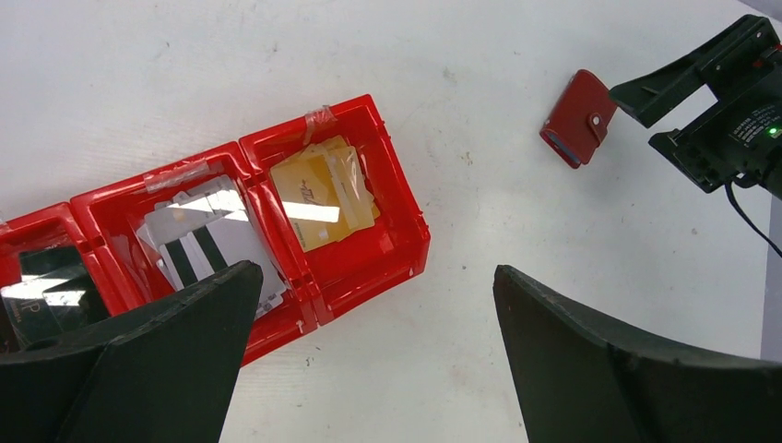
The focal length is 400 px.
Relative to the jaws, the side-to-side position of the bright-red plastic tray located at (x=343, y=272) is 1.7 inches left.
Along the camera's viewing axis, the bright-red plastic tray located at (x=343, y=272) is 16.4 inches out.
